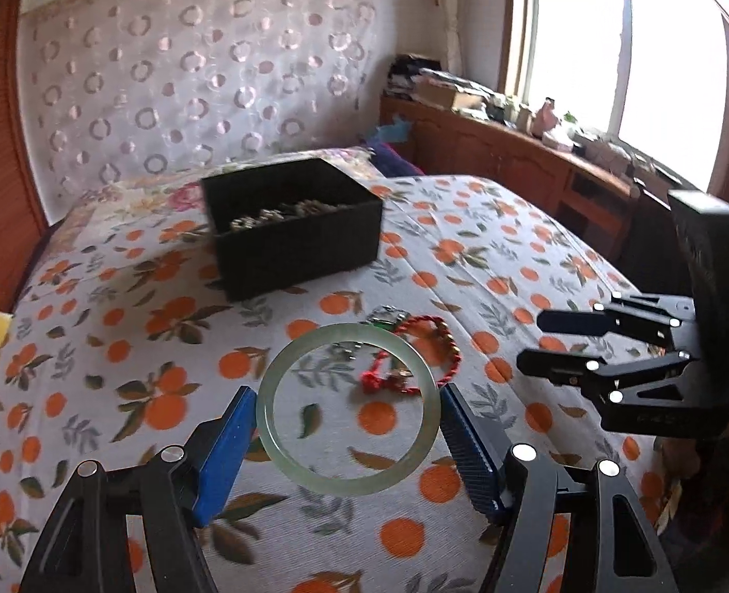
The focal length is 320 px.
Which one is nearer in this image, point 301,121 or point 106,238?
point 106,238

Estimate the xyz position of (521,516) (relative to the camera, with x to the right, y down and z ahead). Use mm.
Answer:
(35, 46, 50)

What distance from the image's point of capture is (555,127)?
3.939 feet

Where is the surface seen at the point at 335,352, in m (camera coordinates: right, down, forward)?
(-0.018, 0.034, 0.193)

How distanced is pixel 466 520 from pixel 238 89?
2162mm

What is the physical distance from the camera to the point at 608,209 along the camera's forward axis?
36.87 inches

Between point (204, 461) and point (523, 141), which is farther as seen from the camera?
point (523, 141)

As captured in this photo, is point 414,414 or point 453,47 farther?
point 453,47

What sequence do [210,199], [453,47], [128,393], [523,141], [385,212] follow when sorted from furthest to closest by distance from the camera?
[453,47] → [523,141] → [385,212] → [210,199] → [128,393]

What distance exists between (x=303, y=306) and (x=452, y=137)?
171.9 centimetres

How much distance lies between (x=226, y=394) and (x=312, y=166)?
0.240 meters

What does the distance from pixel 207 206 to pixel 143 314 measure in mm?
98

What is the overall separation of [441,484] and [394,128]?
197.8 centimetres

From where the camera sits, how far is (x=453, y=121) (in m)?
1.526

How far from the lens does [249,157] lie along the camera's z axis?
1.887m

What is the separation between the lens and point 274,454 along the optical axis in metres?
0.105

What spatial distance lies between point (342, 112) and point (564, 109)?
4.679 ft

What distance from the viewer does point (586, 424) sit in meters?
0.159

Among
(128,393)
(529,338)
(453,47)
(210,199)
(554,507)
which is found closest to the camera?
(554,507)

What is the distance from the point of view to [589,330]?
175 millimetres

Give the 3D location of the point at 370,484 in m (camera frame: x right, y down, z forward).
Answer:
(0.003, 0.068, 0.101)

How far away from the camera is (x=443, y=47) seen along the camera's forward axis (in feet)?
5.338

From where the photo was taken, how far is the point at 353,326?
0.132 m
